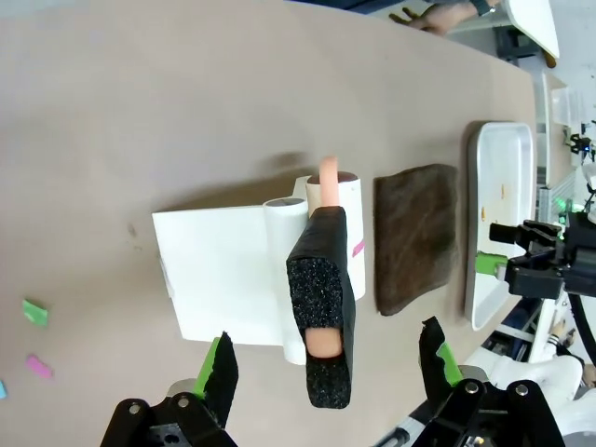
Prompt: In three-dimensional space, how far apart are the surface at (x=174, y=304) and the handle seen at (x=324, y=343) (centimetres)?
Response: Around 14.7 cm.

Prompt: I'm wondering how far the surface at (x=43, y=137) is from the surface at (x=497, y=374). Use centimetres.
Response: They're about 95.9 cm apart.

Prompt: What's the camera's distance to the surface at (x=437, y=233) (centimetres)?
Response: The surface at (x=437, y=233) sits about 41.1 cm away.

Prompt: Distance of the handle seen at (x=324, y=343) from the lens (centimetres)?
Response: Roughly 13.8 cm from the viewpoint.

Prompt: Tell which is farther away: the surface at (x=86, y=353) or the surface at (x=497, y=374).
Response: It's the surface at (x=497, y=374).

Prompt: i need the depth for the surface at (x=43, y=137)
Use centimetres.
Response: Roughly 16.9 cm from the viewpoint.

Prompt: Which is the far one, the surface at (x=433, y=57) or the surface at (x=403, y=415)?
Response: The surface at (x=403, y=415) is farther.

